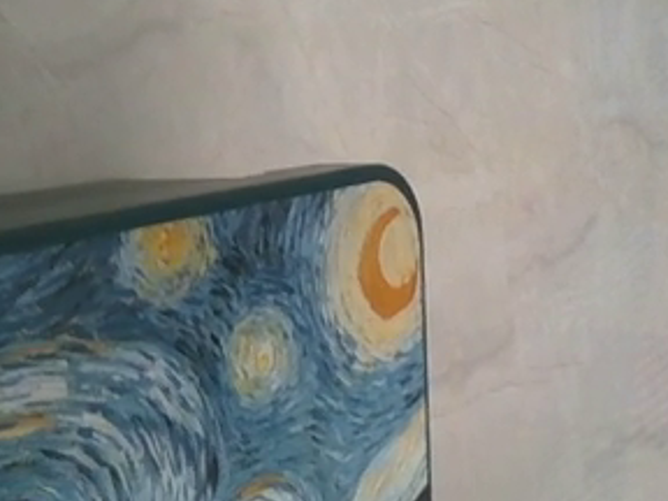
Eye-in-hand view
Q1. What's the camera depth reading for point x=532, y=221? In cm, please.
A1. 39.3 cm

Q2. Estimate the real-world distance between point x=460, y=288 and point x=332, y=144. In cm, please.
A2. 9.6 cm

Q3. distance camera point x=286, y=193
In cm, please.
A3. 14.1 cm

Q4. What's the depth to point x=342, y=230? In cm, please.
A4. 15.3 cm

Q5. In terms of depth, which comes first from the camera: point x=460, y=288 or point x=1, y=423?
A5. Point x=1, y=423

